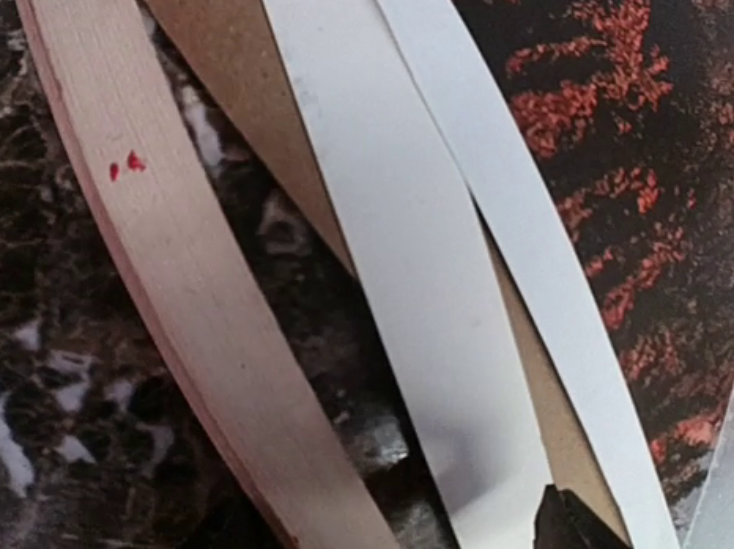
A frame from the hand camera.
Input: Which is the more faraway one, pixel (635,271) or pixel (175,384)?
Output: pixel (635,271)
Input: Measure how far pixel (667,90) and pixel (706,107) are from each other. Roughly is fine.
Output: about 2 cm
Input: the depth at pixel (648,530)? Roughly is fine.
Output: about 13 cm
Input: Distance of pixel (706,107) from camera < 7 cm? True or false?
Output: false
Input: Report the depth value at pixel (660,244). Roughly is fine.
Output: about 12 cm
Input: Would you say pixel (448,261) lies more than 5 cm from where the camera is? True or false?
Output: true
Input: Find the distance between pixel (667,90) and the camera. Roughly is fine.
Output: about 12 cm
